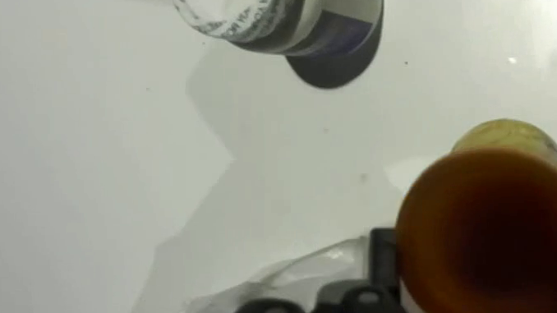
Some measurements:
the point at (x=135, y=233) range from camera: 33.4 centimetres
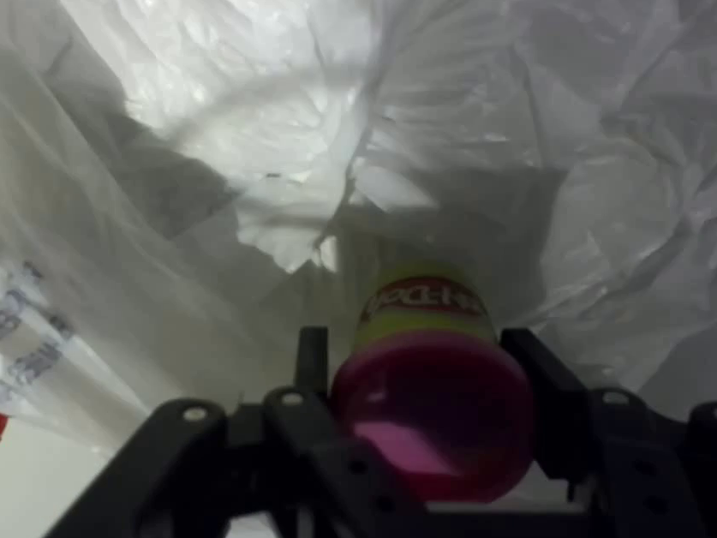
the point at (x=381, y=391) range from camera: 13.9 centimetres
